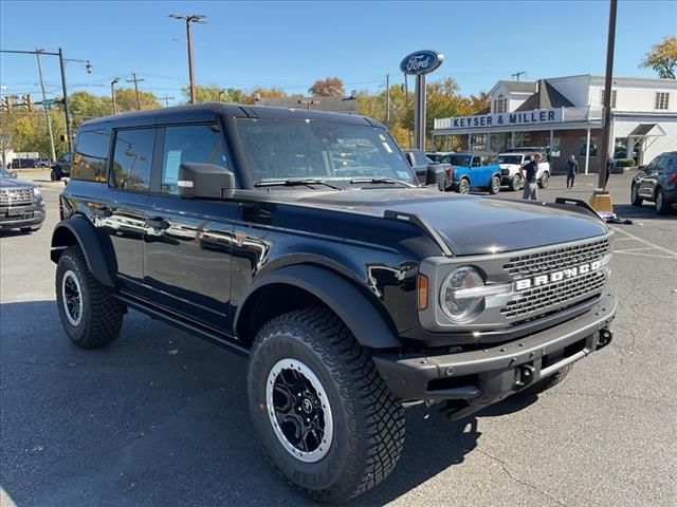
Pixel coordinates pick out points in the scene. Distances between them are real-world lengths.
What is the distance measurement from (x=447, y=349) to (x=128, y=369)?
313 centimetres

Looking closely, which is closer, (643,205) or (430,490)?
(430,490)

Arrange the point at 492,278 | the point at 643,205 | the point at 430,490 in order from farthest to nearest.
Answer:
1. the point at 643,205
2. the point at 430,490
3. the point at 492,278

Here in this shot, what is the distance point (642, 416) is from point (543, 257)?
1.77 m

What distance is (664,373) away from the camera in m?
4.31

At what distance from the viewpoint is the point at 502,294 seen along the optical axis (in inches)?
97.4

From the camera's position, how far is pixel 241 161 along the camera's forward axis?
3.38 meters

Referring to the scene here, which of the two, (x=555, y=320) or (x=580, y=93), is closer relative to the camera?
(x=555, y=320)

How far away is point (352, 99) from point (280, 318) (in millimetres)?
59050

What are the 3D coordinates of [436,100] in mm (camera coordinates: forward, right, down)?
(58688, 10500, -16403)

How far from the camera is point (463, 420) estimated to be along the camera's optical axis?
144 inches

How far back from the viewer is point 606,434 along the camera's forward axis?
340 cm

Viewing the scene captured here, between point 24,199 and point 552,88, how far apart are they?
4183 centimetres

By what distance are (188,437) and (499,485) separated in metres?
1.88

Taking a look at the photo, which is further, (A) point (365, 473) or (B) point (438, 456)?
(B) point (438, 456)

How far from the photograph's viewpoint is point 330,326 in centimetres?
270

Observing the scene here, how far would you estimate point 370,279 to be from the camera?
8.18 feet

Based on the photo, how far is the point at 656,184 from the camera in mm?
15320

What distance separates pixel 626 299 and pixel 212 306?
5175mm

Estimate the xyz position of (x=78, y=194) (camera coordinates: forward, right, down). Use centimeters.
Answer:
(500, -238, -54)

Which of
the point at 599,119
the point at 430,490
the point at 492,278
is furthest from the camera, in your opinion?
the point at 599,119

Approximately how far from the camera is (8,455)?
10.6 feet

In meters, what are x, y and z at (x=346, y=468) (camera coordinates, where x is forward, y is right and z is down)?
(2.56, 0.04, 1.01)
